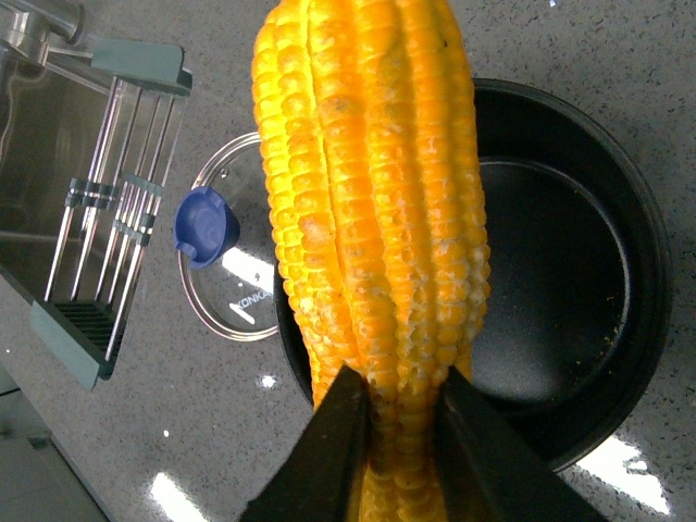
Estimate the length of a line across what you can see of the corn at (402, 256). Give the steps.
True size ~ 4.5 cm
Edges: (279, 268), (488, 249)
Apparent size = sqrt((488 - 279)**2 + (268 - 249)**2) = 210 px
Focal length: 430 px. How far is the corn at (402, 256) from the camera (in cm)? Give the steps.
Depth = focal length * true size / apparent size = 430 * 4.5 / 210 = 9.2 cm
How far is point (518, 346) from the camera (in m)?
0.23
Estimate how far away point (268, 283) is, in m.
0.34
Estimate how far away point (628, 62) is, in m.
0.22
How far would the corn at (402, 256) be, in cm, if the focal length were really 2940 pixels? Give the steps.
Depth = focal length * true size / apparent size = 2940 * 4.5 / 210 = 63.0 cm
